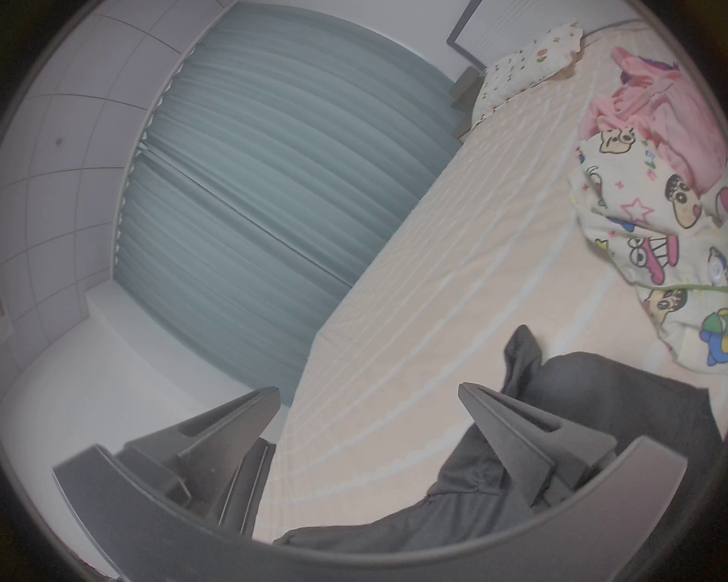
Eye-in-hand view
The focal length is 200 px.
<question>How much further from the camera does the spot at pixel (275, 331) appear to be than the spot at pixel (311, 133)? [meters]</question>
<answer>Around 0.55 metres, I think.</answer>
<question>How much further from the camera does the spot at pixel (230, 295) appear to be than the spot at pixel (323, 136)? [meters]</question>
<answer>Around 0.40 metres, I think.</answer>
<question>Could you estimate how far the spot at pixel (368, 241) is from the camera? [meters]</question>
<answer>About 1.34 metres.</answer>
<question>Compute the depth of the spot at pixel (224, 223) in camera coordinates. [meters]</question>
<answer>1.25 metres, roughly.</answer>
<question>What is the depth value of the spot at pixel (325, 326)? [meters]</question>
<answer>I'd estimate 1.13 metres.</answer>
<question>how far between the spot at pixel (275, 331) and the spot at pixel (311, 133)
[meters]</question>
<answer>roughly 1.55 metres</answer>
